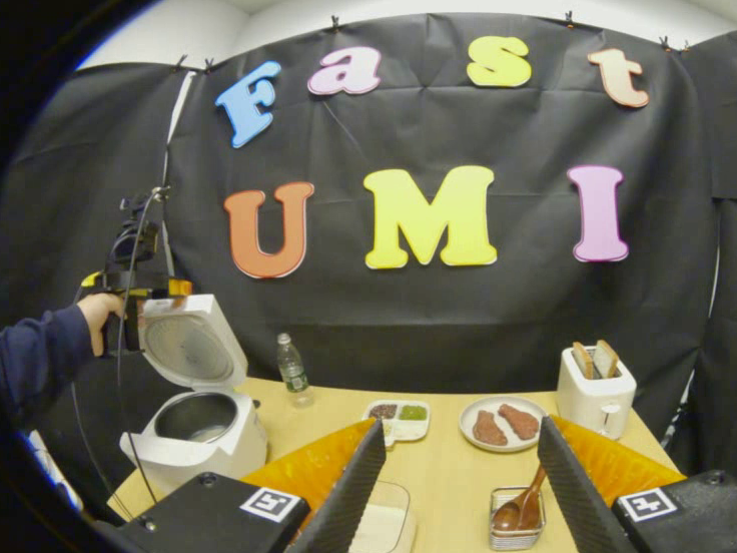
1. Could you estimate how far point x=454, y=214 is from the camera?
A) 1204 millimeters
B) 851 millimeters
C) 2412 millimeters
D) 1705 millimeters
B)
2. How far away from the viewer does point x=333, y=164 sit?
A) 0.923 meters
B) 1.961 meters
A)
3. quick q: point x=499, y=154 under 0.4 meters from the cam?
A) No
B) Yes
A)
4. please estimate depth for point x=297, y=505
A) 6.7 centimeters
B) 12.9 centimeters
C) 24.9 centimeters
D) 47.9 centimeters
A)
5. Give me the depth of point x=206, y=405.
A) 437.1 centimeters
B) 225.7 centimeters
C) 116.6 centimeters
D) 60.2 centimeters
D)
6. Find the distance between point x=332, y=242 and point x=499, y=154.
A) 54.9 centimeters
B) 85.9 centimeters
A)
